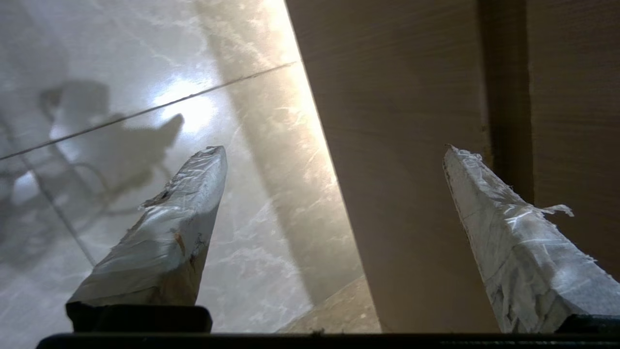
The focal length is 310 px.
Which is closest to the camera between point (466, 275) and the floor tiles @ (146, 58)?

Point (466, 275)

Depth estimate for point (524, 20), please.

Roughly 0.182 m

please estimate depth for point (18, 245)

Roughly 0.493 m

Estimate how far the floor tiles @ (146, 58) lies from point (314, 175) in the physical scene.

Roughly 0.397 m

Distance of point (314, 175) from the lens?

Roughly 0.718 m

